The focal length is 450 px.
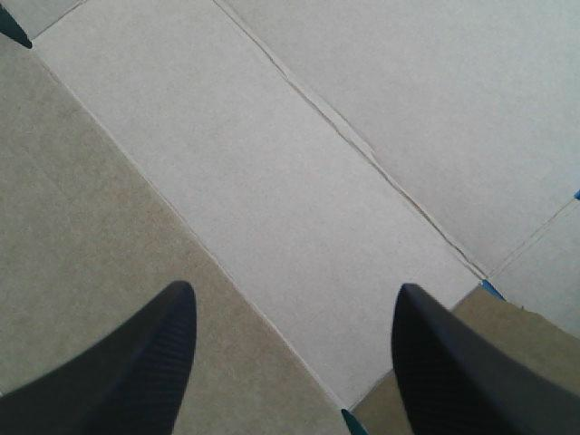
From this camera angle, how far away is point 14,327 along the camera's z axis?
0.28 metres

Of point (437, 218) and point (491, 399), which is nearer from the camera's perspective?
point (491, 399)

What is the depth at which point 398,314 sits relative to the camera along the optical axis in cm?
11.5

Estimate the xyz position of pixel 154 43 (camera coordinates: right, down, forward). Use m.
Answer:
(-0.084, -0.096, 0.283)

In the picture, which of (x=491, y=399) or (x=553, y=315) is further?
(x=553, y=315)

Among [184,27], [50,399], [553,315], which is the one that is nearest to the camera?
[50,399]

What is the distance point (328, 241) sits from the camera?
0.849ft

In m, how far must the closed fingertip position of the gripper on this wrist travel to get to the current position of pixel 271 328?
0.13

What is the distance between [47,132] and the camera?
0.917 ft

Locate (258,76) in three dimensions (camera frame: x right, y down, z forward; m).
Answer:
(-0.018, -0.072, 0.269)

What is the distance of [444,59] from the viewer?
0.25 meters

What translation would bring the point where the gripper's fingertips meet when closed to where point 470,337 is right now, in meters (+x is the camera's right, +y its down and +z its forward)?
(0.035, -0.004, -0.031)

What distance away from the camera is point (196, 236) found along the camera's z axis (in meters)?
0.26

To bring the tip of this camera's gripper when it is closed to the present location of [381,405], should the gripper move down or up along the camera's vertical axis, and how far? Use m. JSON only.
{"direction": "down", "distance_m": 0.072}

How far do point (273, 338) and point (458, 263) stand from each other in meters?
0.11

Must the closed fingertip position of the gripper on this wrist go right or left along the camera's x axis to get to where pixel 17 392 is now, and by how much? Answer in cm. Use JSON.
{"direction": "left", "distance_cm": 4.3}

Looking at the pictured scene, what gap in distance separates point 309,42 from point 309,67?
1.5 cm

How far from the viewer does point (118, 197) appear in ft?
0.88

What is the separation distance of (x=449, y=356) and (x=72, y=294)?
0.25 m

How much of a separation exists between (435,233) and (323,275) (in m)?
0.07

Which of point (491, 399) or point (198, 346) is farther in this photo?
point (198, 346)

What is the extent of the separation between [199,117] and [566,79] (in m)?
0.20

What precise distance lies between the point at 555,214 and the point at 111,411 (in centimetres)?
23.4

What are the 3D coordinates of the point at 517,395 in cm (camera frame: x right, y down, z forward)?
(3.6, 3.1, 7.1)

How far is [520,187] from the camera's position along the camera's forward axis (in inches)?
9.36

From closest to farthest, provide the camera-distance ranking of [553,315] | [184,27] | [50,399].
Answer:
[50,399]
[553,315]
[184,27]

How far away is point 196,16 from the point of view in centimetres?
27.7
